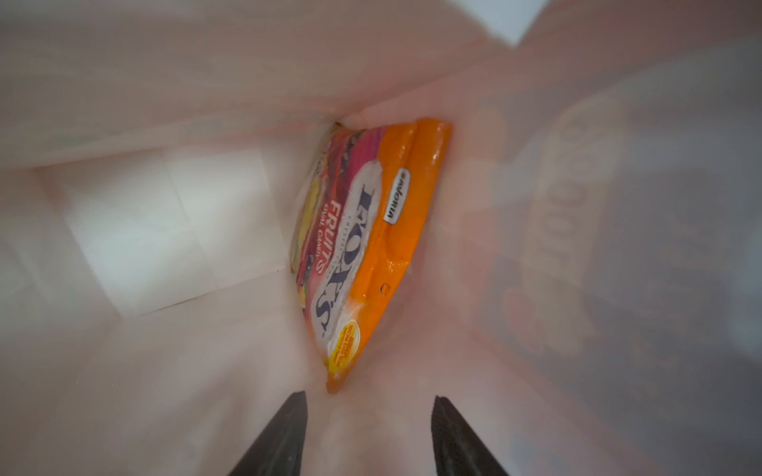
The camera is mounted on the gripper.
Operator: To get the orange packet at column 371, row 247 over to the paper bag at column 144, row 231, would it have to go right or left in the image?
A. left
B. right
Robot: A
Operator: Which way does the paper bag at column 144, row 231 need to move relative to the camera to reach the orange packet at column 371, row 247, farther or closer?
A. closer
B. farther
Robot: A
